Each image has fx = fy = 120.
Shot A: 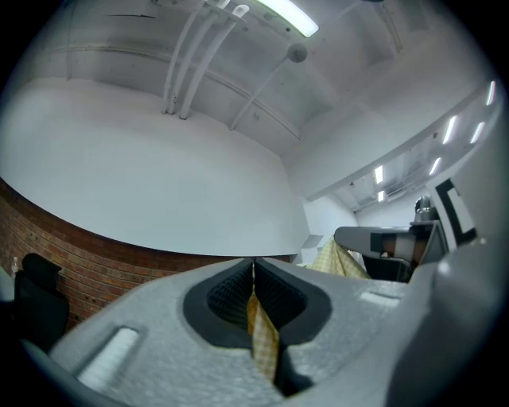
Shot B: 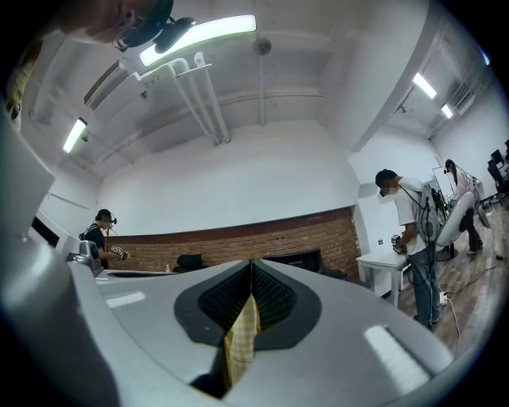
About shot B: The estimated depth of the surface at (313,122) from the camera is 1.87 meters.
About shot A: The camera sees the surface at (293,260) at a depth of 1.40 meters.
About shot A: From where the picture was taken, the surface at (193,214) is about 0.84 meters away.
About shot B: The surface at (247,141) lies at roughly 1.80 meters from the camera.
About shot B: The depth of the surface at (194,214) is 1.50 meters.
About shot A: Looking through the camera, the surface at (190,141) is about 1.07 meters away.
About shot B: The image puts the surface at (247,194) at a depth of 1.52 meters.
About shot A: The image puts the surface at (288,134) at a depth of 1.76 meters.
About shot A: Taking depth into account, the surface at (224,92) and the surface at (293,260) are 2.29 meters apart.
